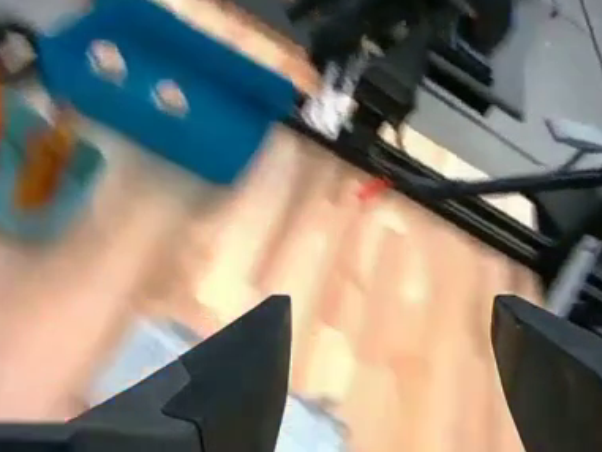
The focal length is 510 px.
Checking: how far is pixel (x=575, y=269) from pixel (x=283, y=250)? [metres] 0.445m
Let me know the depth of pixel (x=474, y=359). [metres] 0.618m
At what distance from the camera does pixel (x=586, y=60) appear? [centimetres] 463.0cm
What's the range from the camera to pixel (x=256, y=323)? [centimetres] 9.1cm
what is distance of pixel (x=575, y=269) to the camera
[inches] 28.5in
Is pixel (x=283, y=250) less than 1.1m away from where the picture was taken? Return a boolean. True
